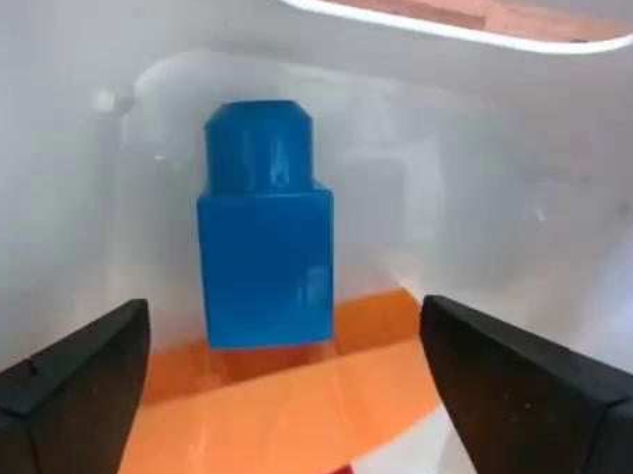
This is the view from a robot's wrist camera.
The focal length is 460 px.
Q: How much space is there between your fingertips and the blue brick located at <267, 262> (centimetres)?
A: ~1.7 cm
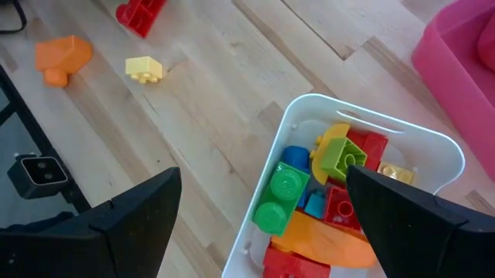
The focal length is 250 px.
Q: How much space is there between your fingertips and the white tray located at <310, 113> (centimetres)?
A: ~16.8 cm
